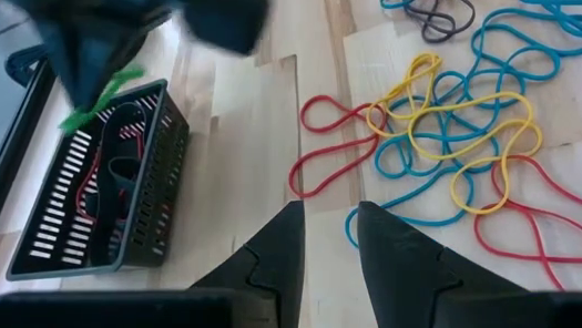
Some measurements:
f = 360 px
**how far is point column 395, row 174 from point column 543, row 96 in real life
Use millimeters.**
~102 millimeters

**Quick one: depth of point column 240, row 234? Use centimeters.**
~26.2 centimeters

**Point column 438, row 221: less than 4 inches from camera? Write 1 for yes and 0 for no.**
0

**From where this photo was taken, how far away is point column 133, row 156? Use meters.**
~0.314 meters

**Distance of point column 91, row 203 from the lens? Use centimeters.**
~30.2 centimeters

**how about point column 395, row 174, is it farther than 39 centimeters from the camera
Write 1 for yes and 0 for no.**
0

